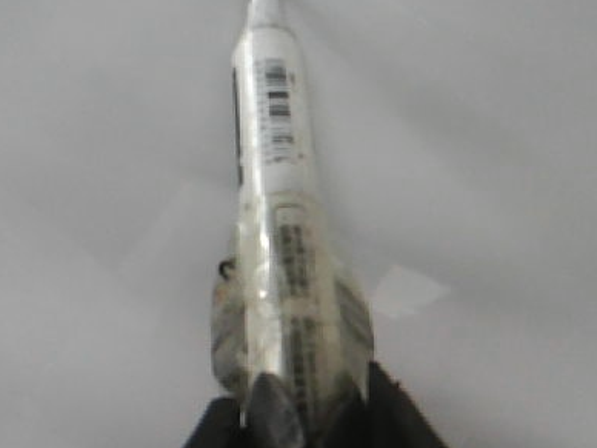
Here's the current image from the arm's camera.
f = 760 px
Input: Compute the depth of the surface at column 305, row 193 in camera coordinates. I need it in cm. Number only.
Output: 15.1
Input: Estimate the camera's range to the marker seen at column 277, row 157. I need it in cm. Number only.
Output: 15.7
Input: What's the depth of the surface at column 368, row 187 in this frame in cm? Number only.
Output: 19.2
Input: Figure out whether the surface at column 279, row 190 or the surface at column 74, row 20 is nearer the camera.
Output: surface at column 279, row 190
